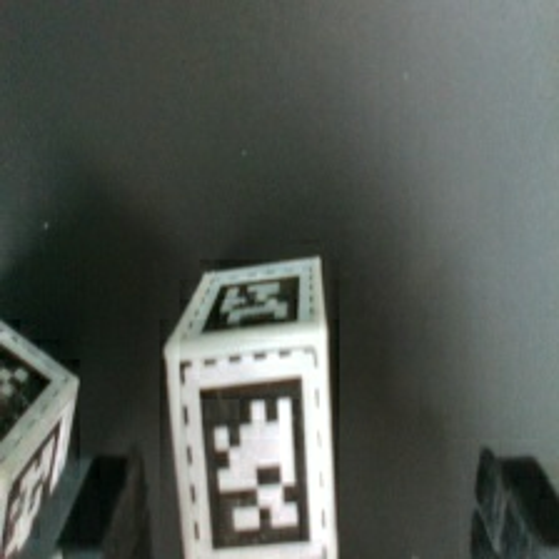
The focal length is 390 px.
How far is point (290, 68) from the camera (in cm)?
9.4
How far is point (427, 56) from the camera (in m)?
0.092
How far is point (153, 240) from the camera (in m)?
0.102
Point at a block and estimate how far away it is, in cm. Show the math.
Pixel: (248, 358)
Opposite edges: (170, 415), (330, 407)
Span in pixels = √((330 − 170)² + (415 − 407)²) = 160 px
Actual span ≈ 3.1 cm
Depth = focal length × actual span / span in pixels = 390 × 3.1 / 160 = 7.6 cm
